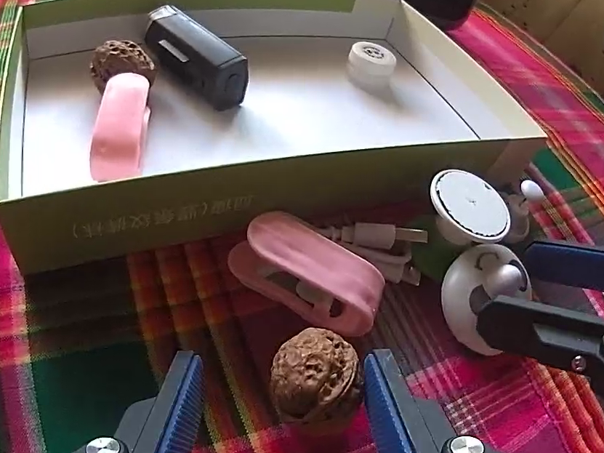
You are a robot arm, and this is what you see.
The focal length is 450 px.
Width of the brown wrinkled walnut at (316, 391) please. Answer in metres.
=> 0.023 m.
Which is the more distant of the brown wrinkled walnut at (316, 391) and the box at (219, 169)?
=> The box.
